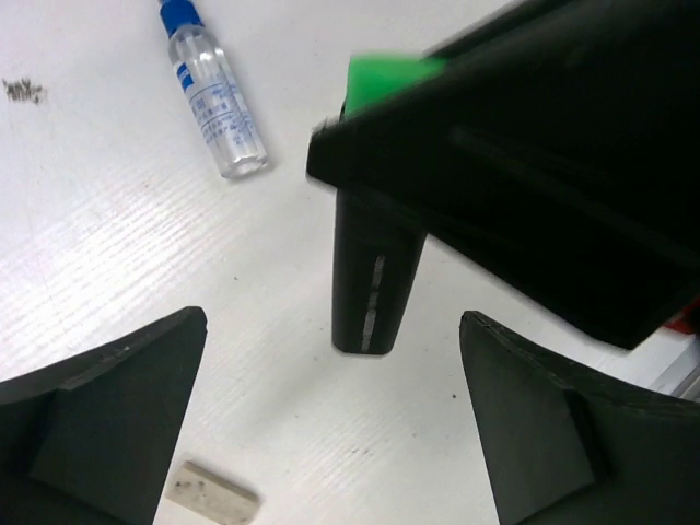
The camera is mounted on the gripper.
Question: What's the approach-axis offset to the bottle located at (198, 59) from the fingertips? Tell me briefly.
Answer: Around 0.172 meters forward.

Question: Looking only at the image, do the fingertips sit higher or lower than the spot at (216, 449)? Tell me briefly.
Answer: The fingertips are higher in the image.

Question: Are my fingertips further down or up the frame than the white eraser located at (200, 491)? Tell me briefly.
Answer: In the frame, the fingertips appear further up.

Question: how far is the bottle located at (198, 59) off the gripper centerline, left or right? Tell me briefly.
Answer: 0.083 meters left or so.

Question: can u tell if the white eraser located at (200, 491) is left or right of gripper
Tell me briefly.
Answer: Confirmed: left.

